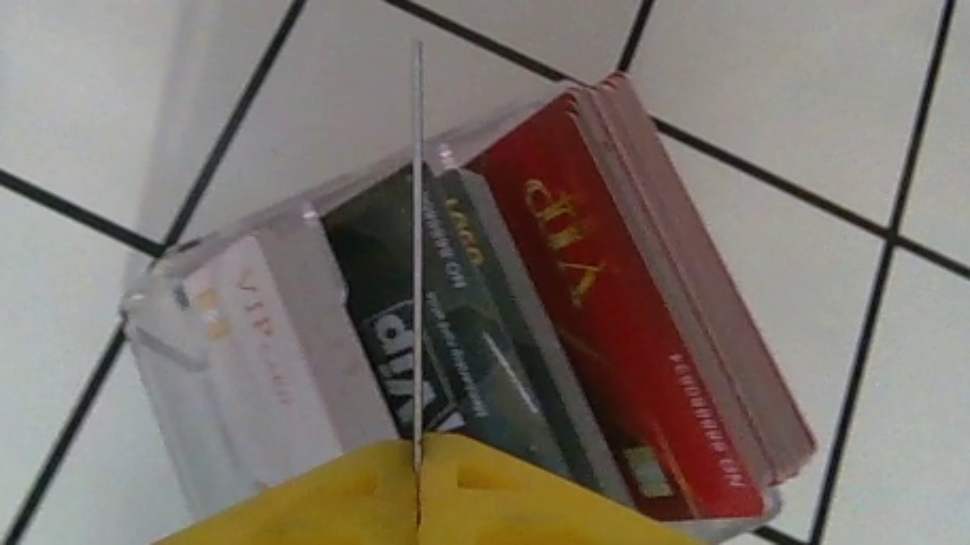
To grab the dark red card near (634, 296), should the operator jog the gripper to the right or left, as seen in the camera image?
(A) left
(B) right
Answer: B
The gripper is over the thin credit card near (379, 260) and must go to the dark red card near (634, 296). Which way across the image should it move, left or right?
(A) left
(B) right
Answer: B
